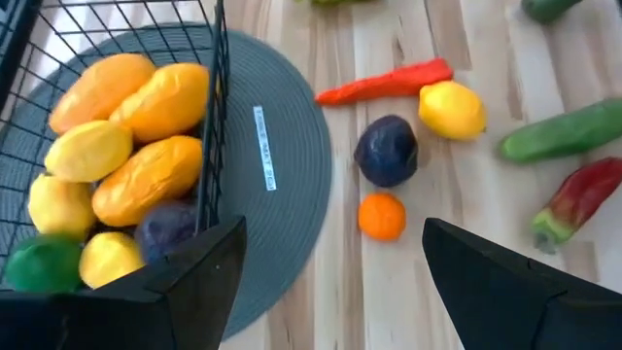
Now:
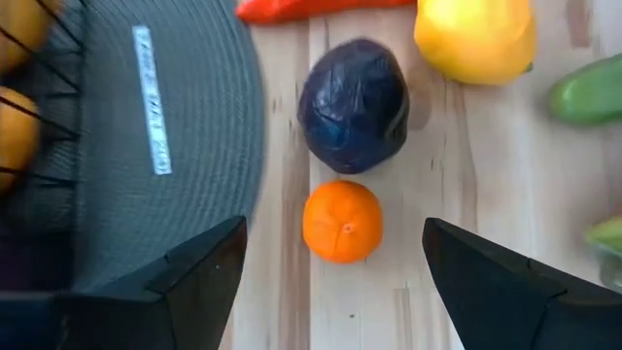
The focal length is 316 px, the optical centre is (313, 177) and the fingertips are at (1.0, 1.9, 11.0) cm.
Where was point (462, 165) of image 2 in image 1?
[451, 185]
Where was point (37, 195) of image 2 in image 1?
[197, 201]
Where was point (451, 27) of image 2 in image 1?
[438, 108]
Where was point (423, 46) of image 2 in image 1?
[424, 118]
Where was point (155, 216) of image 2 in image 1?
[266, 214]
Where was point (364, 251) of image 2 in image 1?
[397, 230]
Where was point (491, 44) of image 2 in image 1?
[460, 117]
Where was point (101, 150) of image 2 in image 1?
[234, 175]
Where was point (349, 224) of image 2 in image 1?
[388, 213]
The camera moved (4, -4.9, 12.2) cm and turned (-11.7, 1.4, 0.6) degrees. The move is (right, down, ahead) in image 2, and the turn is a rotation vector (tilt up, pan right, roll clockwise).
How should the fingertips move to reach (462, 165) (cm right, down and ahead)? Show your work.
In image 1: (451, 185)
Lens distortion: small
Corrected for the turn = (451, 185) rotated by (11.7, -1.4, -0.6) degrees = (444, 119)
Disparity in y = 119 - 165 = -46 px
Pixels from centre = 119 - 177 = -58 px
Depth = (focal length × move down - pixels from centre × move ahead) / disparity = (316 × (-4.9) - (-58) × 12.2) / (-46) = (-1548.4 - (-707.6)) / (-46) = -840.8 / (-46) = 18.3 cm
Right of the camera = (x - centre x) × depth / focal length = (462 - 313) × 18.3 / 316 = 8.6 cm
Down from the camera = (y - centre y) × depth / focal length = (165 - 177) × 18.3 / 316 = -0.7 cm
From the fingertips = (right, down, depth) - fingertips = (8.6, -0.7, 18.3) - (1.0, 1.9, 11.0) = (7.6, -2.6, 7.3) cm
Between the fingers? no
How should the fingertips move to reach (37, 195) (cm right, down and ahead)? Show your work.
In image 1: (197, 201)
Lens distortion: small
Corrected for the turn = (197, 201) rotated by (11.7, -1.4, -0.6) degrees = (187, 137)
Disparity in x = 187 - 37 = 150 px
Pixels from centre = 187 - 313 = -126 px
Depth = (focal length × move right - pixels from centre × move ahead) / disparity = (316 × 4 - (-126) × 12.2) / 150 = (1264 - (-1537.2)) / 150 = 2801.2 / 150 = 18.7 cm
Right of the camera ≈ -16.6 cm
Down from the camera ≈ 1.1 cm
From the fingertips = (right, down, depth) - fingertips = (-16.6, 1.1, 18.7) - (1.0, 1.9, 11.0) = (-17.6, -0.8, 7.7) cm
Between the fingers? no
